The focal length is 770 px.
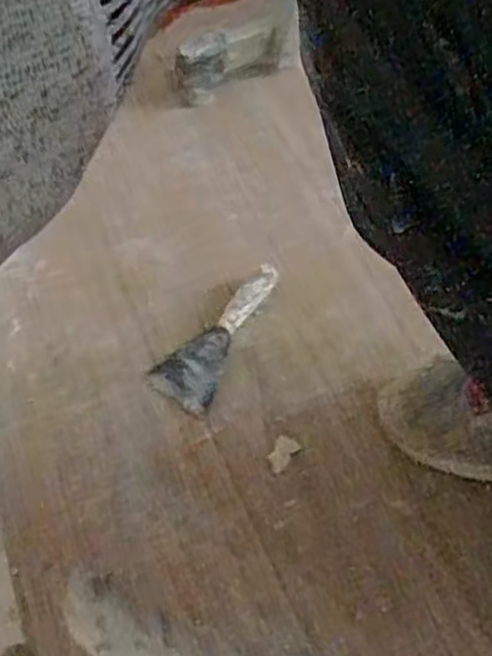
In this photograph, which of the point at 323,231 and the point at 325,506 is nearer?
the point at 325,506

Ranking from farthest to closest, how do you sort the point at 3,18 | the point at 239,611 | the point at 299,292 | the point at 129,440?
the point at 299,292 → the point at 129,440 → the point at 239,611 → the point at 3,18

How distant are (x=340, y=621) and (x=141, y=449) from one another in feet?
0.735

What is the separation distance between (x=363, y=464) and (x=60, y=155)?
56.5 centimetres

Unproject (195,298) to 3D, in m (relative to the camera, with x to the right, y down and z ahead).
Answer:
(-0.051, -0.031, 0.782)

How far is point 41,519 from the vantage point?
664 millimetres

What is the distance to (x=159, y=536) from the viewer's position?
660 mm

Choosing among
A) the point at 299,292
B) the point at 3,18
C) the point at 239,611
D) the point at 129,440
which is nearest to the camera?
the point at 3,18

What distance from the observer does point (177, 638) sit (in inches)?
10.56

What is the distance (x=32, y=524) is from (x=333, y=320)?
33.4cm

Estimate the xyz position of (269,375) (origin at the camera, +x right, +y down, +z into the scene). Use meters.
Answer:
(0.022, 0.045, 0.729)

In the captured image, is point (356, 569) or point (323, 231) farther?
point (323, 231)

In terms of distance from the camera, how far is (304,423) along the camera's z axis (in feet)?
2.312

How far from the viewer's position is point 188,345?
737 mm

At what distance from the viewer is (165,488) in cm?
68.3

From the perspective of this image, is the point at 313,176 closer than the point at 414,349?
No

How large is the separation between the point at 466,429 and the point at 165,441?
26.6 centimetres

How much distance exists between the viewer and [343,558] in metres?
0.652

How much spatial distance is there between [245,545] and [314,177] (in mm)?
397

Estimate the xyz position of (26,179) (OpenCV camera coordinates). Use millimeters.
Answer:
(-45, -30, 156)

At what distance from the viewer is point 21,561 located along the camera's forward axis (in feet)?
2.104

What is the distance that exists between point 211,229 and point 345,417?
0.248 m

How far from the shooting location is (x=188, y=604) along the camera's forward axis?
63.1 cm
